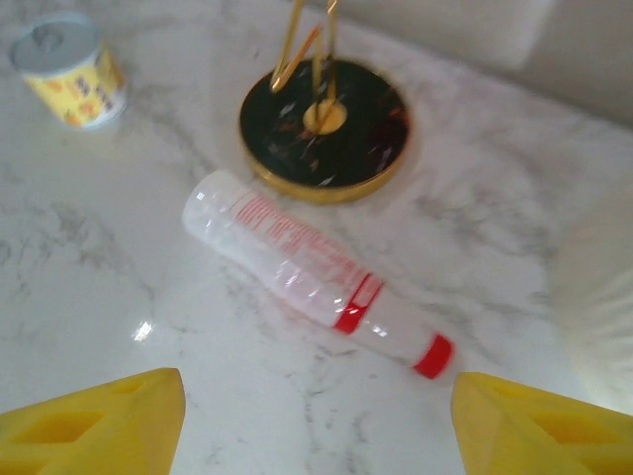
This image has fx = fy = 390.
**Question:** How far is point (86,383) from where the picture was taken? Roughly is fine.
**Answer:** Approximately 27 cm.

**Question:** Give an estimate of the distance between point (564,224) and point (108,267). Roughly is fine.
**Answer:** Just about 37 cm.

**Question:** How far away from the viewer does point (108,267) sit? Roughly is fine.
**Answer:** That's 31 cm.

